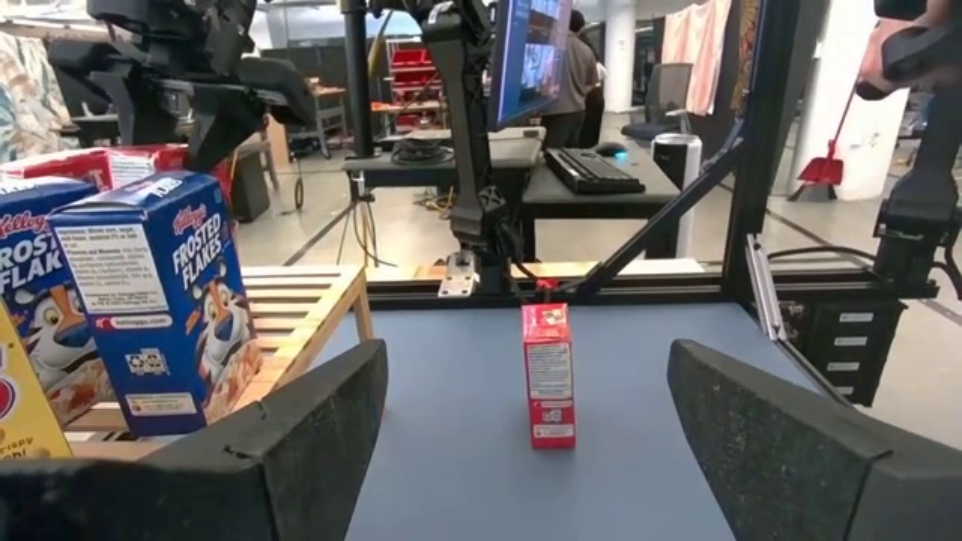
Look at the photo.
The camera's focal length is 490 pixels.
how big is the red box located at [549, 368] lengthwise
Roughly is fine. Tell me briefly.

Best guess, 5 inches.

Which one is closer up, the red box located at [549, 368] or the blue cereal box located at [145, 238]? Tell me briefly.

The blue cereal box is closer to the camera.

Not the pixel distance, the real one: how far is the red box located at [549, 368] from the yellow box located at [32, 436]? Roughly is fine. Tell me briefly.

Best guess: 13 inches.

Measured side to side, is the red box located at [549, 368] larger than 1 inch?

yes

